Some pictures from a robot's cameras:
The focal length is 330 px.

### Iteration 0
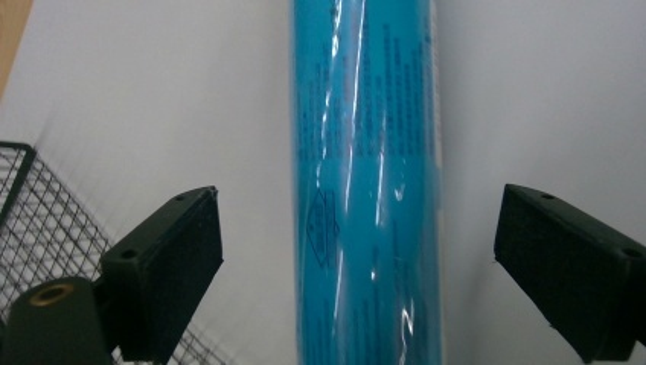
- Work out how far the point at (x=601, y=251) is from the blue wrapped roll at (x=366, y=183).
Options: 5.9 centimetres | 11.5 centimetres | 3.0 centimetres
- 5.9 centimetres
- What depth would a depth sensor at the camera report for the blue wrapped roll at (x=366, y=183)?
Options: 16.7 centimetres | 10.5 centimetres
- 10.5 centimetres

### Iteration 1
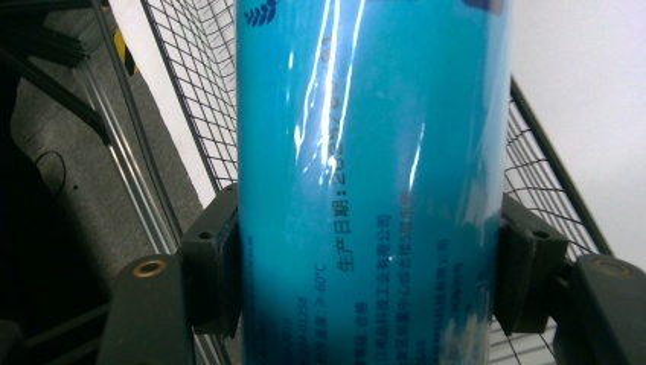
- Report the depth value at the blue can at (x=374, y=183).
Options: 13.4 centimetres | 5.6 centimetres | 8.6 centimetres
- 5.6 centimetres
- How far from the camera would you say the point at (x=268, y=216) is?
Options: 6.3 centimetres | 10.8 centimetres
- 6.3 centimetres
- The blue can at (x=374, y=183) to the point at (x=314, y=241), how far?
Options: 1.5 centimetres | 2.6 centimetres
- 1.5 centimetres
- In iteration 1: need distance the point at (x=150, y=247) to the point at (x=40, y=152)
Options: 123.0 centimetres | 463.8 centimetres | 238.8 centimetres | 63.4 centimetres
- 63.4 centimetres

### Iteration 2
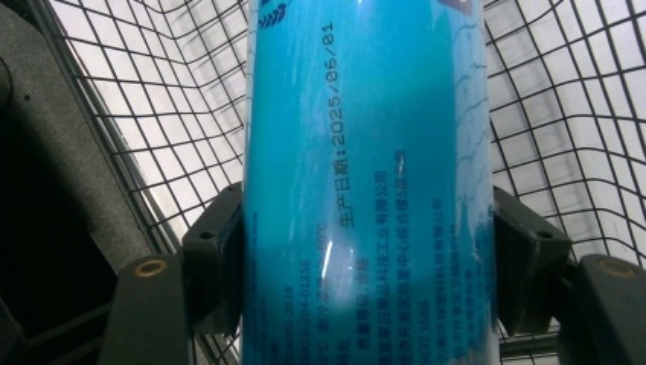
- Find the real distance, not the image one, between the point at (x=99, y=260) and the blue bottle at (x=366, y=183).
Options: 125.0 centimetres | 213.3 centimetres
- 125.0 centimetres
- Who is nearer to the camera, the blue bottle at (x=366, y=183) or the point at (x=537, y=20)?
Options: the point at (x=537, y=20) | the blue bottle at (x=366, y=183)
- the blue bottle at (x=366, y=183)
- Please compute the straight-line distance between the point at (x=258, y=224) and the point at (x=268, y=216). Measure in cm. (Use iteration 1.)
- 0.4 centimetres.
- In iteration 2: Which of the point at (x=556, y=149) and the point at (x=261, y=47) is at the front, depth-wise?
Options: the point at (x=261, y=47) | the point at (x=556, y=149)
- the point at (x=261, y=47)
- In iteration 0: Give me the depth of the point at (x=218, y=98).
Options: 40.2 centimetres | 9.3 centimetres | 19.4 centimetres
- 19.4 centimetres
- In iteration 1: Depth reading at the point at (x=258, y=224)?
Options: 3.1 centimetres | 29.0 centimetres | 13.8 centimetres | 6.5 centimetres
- 6.5 centimetres
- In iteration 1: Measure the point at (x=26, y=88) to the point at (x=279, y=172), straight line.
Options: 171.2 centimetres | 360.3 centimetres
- 171.2 centimetres
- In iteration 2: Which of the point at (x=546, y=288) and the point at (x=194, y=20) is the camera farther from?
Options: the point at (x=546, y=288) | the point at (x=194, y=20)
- the point at (x=194, y=20)
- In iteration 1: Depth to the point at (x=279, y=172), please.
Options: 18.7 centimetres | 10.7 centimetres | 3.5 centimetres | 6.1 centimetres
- 6.1 centimetres
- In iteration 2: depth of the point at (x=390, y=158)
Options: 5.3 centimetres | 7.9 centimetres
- 5.3 centimetres
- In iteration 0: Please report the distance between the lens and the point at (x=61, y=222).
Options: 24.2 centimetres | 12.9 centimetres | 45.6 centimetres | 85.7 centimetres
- 24.2 centimetres
